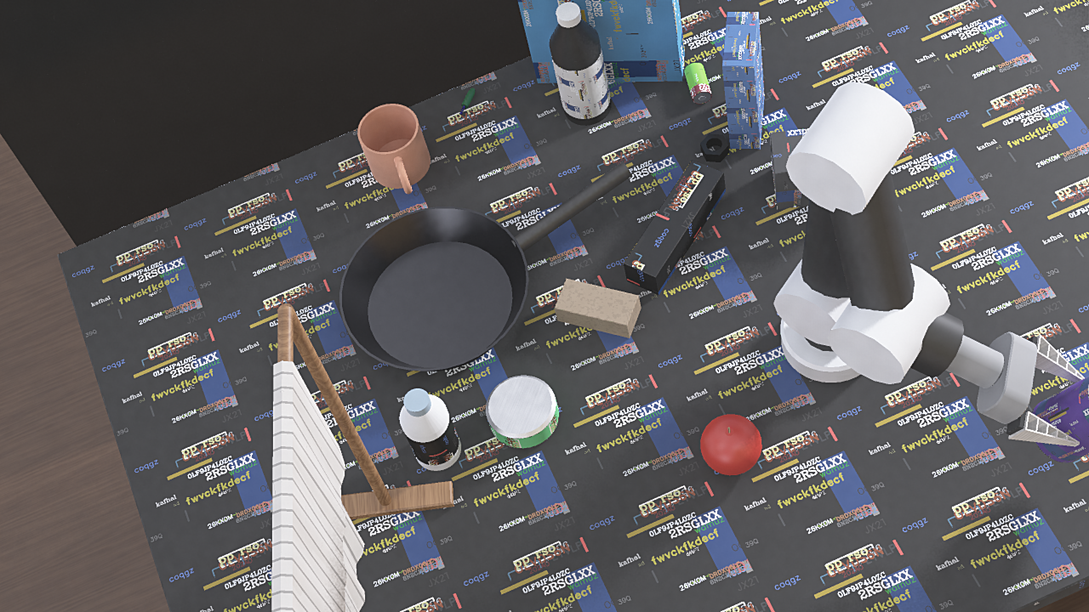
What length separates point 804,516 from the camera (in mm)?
2076

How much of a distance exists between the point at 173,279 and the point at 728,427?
2.567 feet

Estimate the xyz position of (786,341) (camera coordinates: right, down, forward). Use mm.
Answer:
(288, 42, 2156)

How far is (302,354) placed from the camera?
6.019ft

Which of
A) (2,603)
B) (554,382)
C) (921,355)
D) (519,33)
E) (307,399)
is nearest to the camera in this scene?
(307,399)

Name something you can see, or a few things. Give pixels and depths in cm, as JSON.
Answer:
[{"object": "nut", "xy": [715, 154], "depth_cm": 233.1}]

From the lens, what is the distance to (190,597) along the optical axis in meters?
2.137

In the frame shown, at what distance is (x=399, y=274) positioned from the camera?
232.3cm

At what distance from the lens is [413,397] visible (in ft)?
6.832

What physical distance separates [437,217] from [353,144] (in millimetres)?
202

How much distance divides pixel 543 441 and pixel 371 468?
22.2 cm

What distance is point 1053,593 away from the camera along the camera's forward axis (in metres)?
1.988

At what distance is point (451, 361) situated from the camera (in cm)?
224.5

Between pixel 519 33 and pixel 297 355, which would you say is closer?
pixel 297 355

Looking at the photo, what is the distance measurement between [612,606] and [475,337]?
1.312ft

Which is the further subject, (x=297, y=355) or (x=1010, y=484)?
(x=297, y=355)

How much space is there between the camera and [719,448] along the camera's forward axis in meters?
2.069

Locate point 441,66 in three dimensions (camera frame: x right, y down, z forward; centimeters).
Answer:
(-15.2, -35.6, 269.7)
